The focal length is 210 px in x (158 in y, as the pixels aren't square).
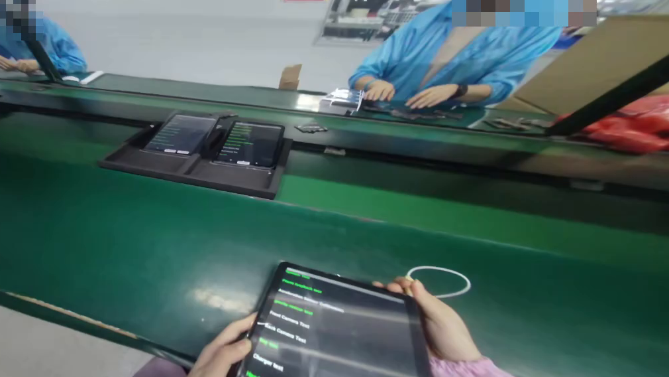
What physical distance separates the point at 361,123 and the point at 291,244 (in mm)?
721

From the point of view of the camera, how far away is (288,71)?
1.347m

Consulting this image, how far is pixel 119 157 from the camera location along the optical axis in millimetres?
349

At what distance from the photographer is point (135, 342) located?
0.159m

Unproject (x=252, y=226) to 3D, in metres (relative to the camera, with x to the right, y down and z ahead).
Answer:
(-0.135, 0.091, 0.369)

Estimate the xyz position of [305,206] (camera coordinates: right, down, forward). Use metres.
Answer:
(-0.051, 0.047, 0.444)

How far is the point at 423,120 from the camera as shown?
1.059 metres

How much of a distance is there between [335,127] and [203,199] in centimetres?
62.7

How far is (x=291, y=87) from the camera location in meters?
1.410

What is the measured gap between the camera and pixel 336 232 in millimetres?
418

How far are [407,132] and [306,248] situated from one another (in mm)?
690

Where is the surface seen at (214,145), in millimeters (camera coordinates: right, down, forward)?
(-291, -161, 508)

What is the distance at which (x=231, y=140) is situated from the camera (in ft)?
1.766

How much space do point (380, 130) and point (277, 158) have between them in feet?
1.494

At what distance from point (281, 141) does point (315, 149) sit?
110 millimetres

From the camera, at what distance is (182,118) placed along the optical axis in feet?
1.816

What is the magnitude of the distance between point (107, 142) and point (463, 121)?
1.252 metres

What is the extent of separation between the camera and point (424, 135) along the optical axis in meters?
0.903
